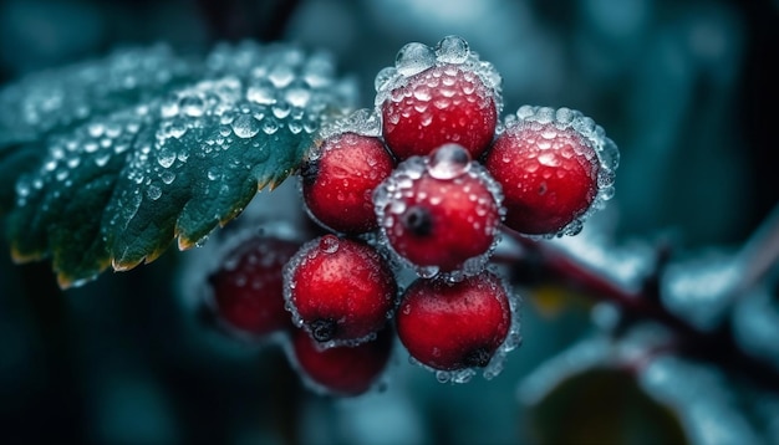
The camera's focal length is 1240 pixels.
| width (the cluster of red berries at pixel [421, 223]) | 0.028 m. |
| measured depth of the cluster of red berries at pixel [421, 223] | 0.087 m. |
